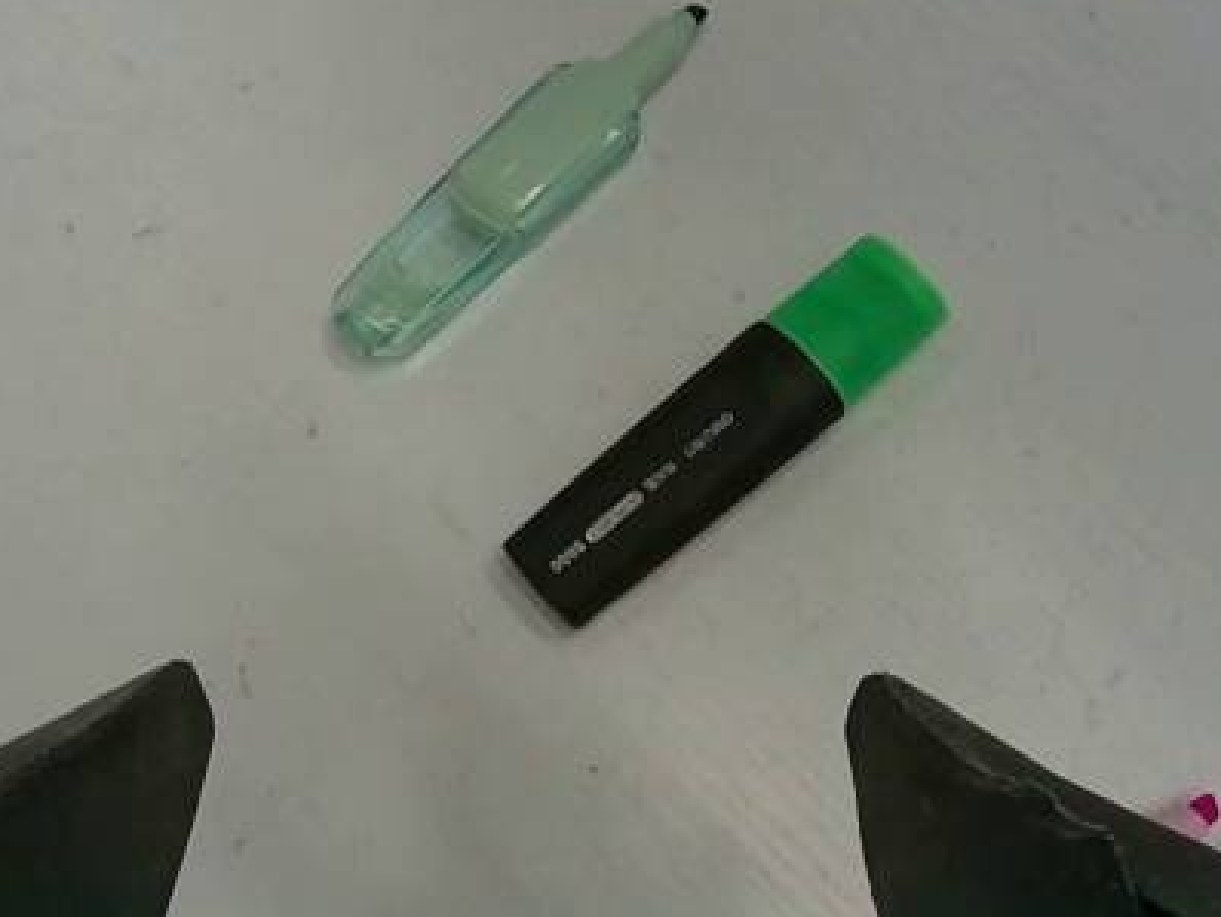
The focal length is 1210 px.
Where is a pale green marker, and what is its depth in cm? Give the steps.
Position in the image: (569, 130)
Endpoints: (483, 135), (564, 215)
Apparent size = √((564 − 483)² + (215 − 135)²) = 114 px
Physical size ≈ 2.6 cm
Distance = focal length × physical size / apparent size = 1210 × 2.6 / 114 = 27.6 cm
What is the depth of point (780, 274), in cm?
27.1
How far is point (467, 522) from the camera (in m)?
0.26
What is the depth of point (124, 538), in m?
0.26
